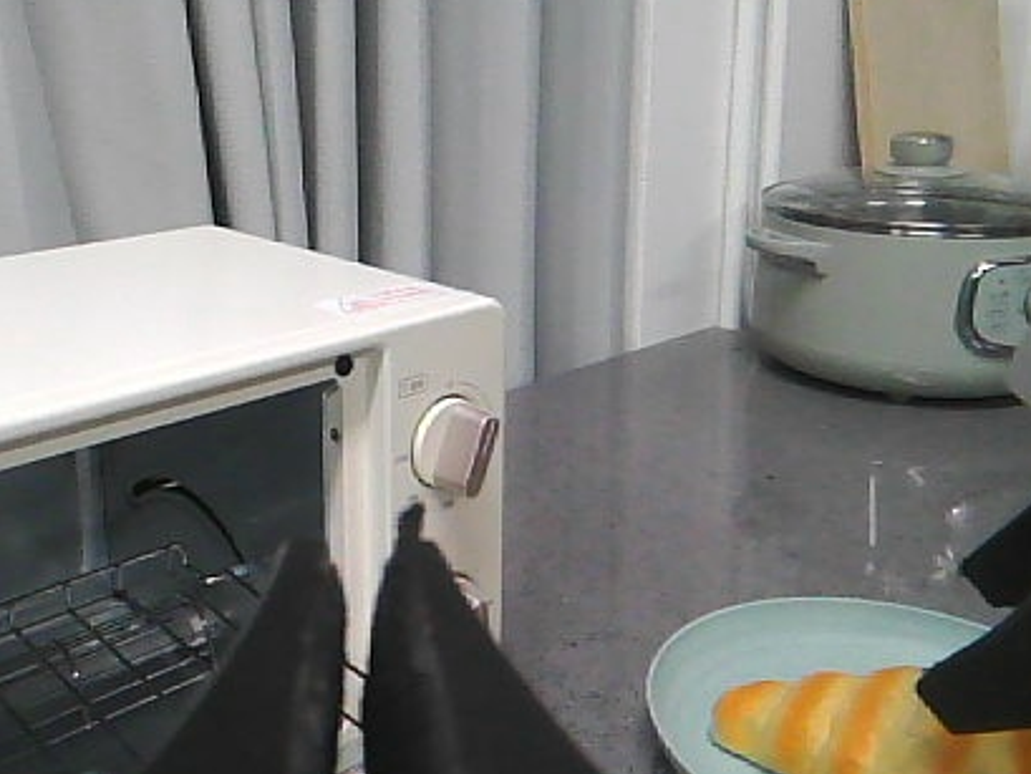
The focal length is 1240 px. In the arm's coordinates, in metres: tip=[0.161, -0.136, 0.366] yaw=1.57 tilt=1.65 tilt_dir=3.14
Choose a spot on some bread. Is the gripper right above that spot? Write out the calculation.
Bread: pixel (853, 737)
Going straight down, the gripper lands: below the image
Error right in the image ≈ 0.194 m
Error up in the image ≈ 0.308 m
Image right, in the arm's axes = (cos(yaw), sin(yaw)) = (cos(1.57), sin(1.57)) = (0.001, 1.000)
Image up, in the arm's axes = (-sin(yaw), cos(yaw)) = (-1.000, 0.001)
Move = error right × image right + error up × image up = 0.194 × (0.001, 1.000) + 0.308 × (-1.000, 0.001) = (-0.308, 0.194) m
Goal = tip + move = (0.161, -0.136) + (-0.308, 0.194) = (-0.147, 0.058) m
Length of the move = √((-0.308)² + 0.194²) = 0.364 m
Lined up (within 0.02 m)? 0.364 ≥ 0.02, so no
